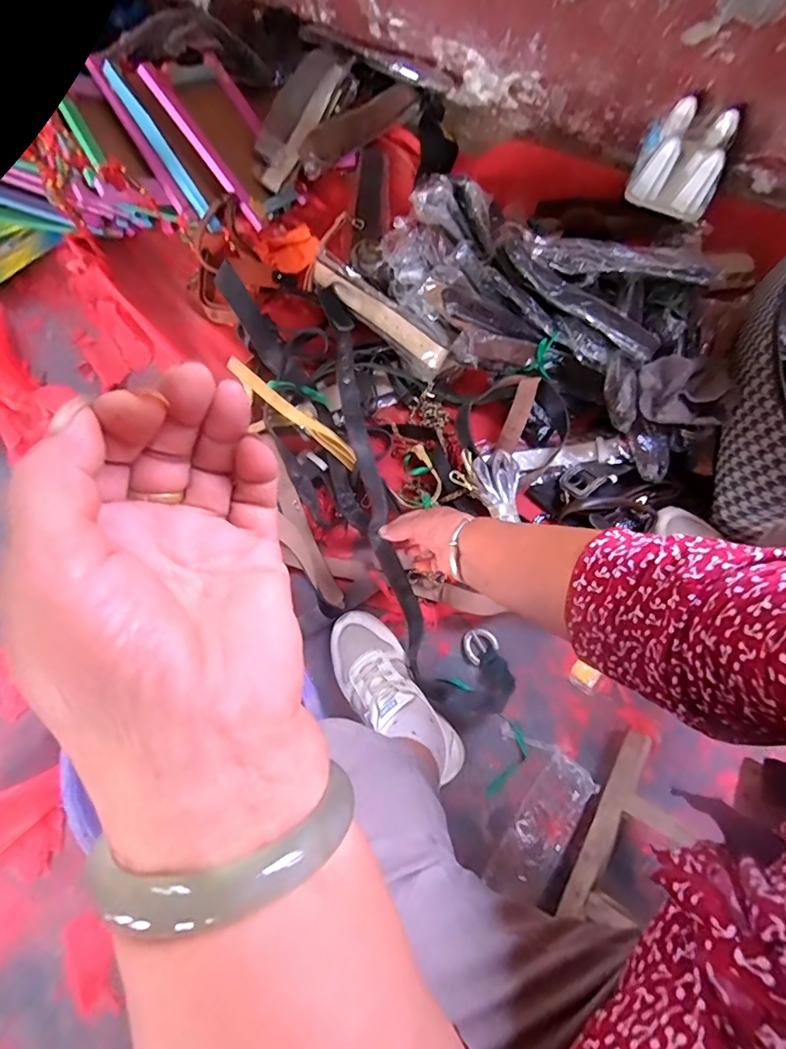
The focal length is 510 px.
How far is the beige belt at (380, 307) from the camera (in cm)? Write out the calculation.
Edge pixels: (314, 261), (442, 371)
True size ~ 24.5 cm
Size in pixels = sqrt((442 - 314)**2 + (371 - 261)**2) = 169 px
Distance from the camera = focal length * true size / size in pixels = 510 * 24.5 / 169 = 73.9 cm
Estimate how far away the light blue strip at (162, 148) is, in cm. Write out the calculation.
Edge pixels: (104, 61), (206, 213)
True size ~ 25.2 cm
Size in pixels = sqrt((206 - 104)**2 + (213 - 61)**2) = 183 px
Distance from the camera = focal length * true size / size in pixels = 510 * 25.2 / 183 = 70.2 cm
